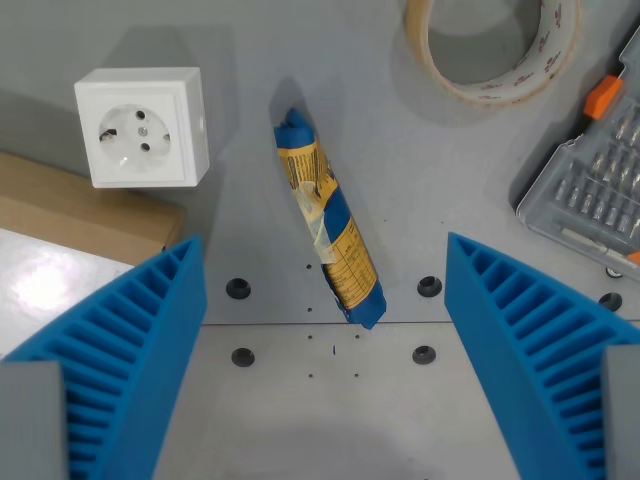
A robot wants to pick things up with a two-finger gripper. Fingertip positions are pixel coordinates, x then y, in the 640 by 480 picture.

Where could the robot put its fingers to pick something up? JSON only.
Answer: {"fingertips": [[136, 188], [162, 54]]}

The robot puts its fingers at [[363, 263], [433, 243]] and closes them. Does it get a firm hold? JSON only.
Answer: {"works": false, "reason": "finger_hits_object"}

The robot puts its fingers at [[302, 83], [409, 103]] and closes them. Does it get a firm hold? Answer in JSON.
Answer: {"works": false, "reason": "misses"}

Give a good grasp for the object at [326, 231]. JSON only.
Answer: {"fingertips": [[296, 232], [365, 205]]}

